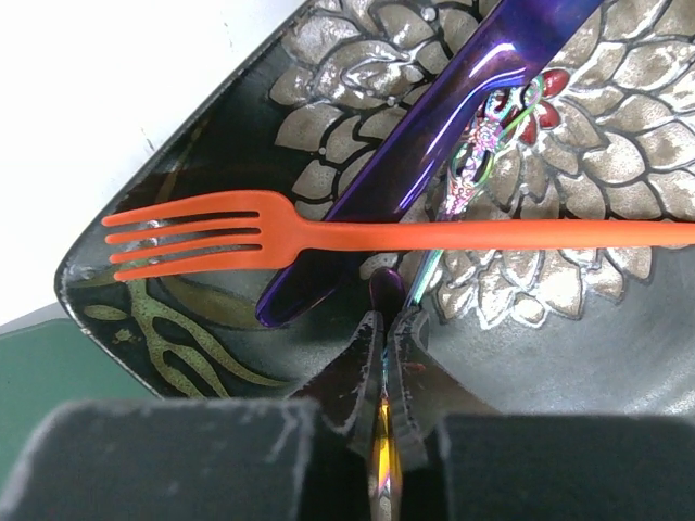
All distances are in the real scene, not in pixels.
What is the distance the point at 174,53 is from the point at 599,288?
14.7cm

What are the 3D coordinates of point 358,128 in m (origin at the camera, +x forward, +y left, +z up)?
(0.131, -0.003, 0.037)

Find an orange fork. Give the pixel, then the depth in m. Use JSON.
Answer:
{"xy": [451, 233], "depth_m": 0.132}

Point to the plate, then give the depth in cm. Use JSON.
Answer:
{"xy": [668, 358], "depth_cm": 14.7}

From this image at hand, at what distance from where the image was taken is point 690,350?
0.14 m

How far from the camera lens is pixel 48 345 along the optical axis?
17.1cm

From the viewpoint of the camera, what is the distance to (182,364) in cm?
14.8

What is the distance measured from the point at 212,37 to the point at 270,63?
0.03 metres

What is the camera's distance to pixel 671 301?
14.1 cm

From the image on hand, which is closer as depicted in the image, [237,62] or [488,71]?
[488,71]

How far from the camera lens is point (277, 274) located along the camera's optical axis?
144 mm

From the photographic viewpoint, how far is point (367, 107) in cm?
12.9

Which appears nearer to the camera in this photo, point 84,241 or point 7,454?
point 84,241

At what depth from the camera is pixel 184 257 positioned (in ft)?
0.45

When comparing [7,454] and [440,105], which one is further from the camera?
[7,454]

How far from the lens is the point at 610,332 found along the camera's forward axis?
5.79 inches

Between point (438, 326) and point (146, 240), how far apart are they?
9.1 cm

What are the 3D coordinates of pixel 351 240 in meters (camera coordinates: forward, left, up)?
(0.132, -0.001, 0.006)

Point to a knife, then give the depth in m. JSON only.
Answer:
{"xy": [440, 141], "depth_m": 0.122}

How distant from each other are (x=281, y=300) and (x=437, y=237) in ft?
0.17
